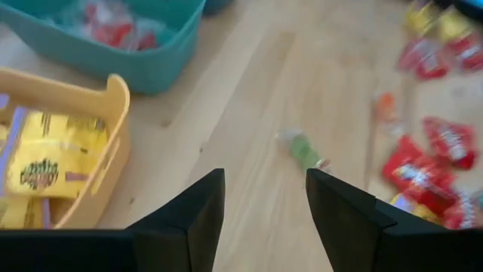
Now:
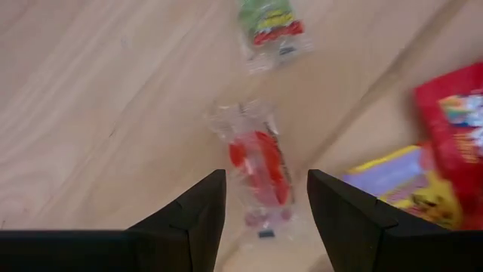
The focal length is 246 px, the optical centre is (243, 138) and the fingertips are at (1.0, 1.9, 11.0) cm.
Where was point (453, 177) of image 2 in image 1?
[422, 201]
